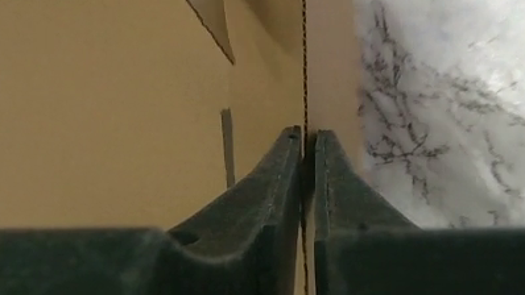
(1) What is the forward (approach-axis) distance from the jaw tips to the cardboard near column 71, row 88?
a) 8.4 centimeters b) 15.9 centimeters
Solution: a
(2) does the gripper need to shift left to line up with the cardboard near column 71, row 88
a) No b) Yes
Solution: b
